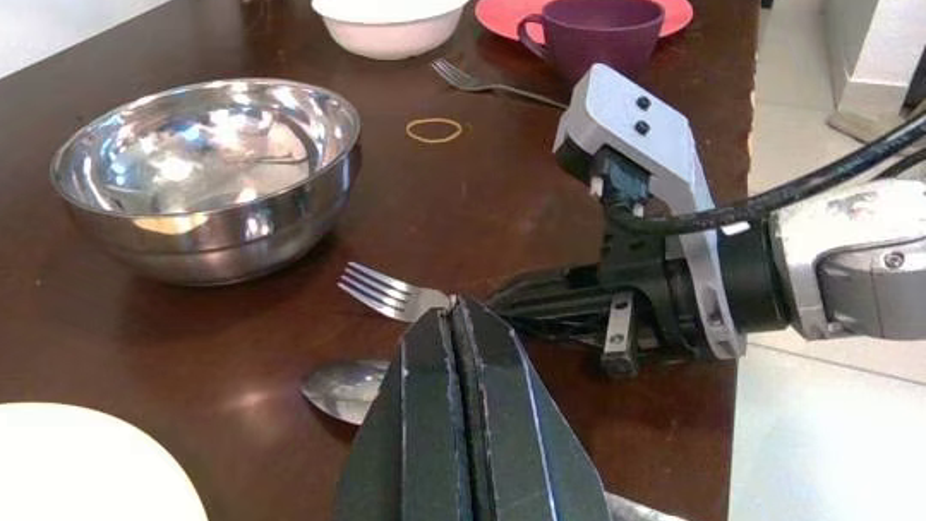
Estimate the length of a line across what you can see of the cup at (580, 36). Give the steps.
Real span: about 11.1 cm
Endpoints: (522, 42), (659, 30)
Span in pixels = sqrt((659 - 522)^2 + (42 - 30)^2) = 138 px
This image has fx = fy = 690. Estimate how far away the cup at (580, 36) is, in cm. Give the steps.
Distance = focal length * real span / span in pixels = 690 * 11.1 / 138 = 55.5 cm
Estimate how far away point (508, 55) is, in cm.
62.2
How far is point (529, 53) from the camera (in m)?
0.622
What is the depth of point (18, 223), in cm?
43.6
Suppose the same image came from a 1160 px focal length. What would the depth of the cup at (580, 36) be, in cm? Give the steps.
Distance = focal length * real span / span in pixels = 1160 * 11.1 / 138 = 93.3 cm
